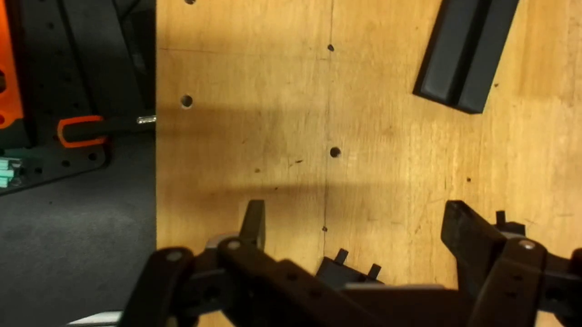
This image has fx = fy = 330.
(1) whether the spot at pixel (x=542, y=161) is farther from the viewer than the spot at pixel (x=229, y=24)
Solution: yes
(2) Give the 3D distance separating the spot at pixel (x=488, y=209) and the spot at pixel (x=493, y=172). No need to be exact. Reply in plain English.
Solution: I get 0.04 m.
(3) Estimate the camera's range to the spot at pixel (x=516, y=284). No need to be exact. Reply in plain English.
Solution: Maybe 0.09 m.
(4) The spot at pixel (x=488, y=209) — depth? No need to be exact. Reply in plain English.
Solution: Approximately 0.32 m.
